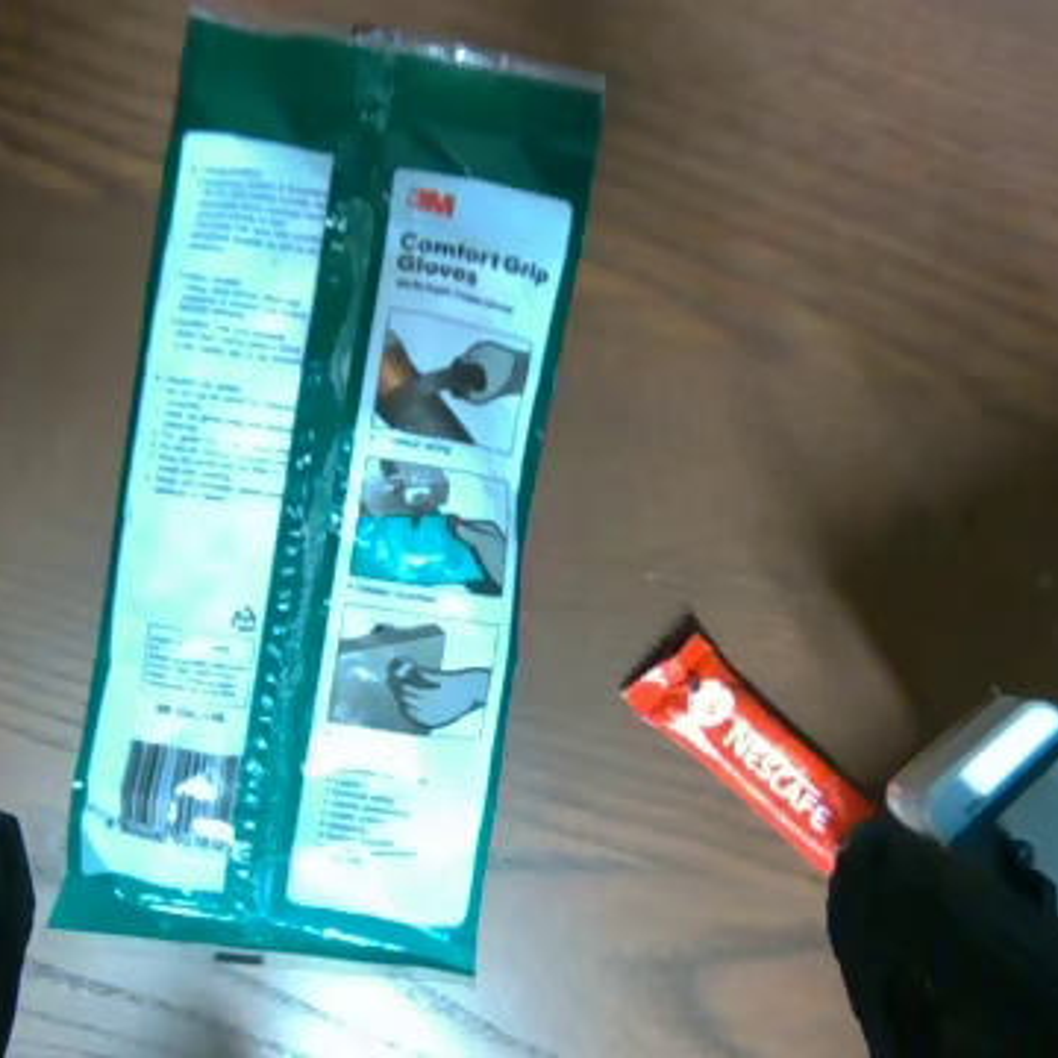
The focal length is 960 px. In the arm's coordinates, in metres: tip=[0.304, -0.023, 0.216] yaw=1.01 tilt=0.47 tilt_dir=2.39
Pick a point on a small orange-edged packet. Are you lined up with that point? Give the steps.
Small orange-edged packet: pixel (689, 692)
Spot straight below the gripper: (358, 635)
Error right in the picture ≈ 0.112 m
Error up in the picture ≈ -0.021 m
Picture right, in the arm's axes = (cos(yaw), sin(yaw)) = (cos(1.01), sin(1.01)) = (0.532, 0.847)
Picture up, in the arm's axes = (-sin(yaw), cos(yaw)) = (-0.847, 0.532)
Move = error right · picture right + error up · picture up = 0.112 · (0.532, 0.847) + (-0.021) · (-0.847, 0.532) = (0.077, 0.084) m
New position = tip + move = (0.304, -0.023) + (0.077, 0.084) = (0.381, 0.061) m
Distance to move = √(0.077² + 0.084²) = 0.114 m
Lined up (within 0.02 m)? 0.114 ≥ 0.02, so no
